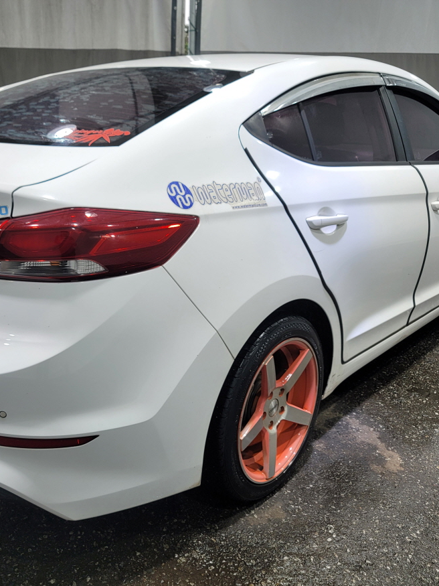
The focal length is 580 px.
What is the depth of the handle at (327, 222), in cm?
180.1
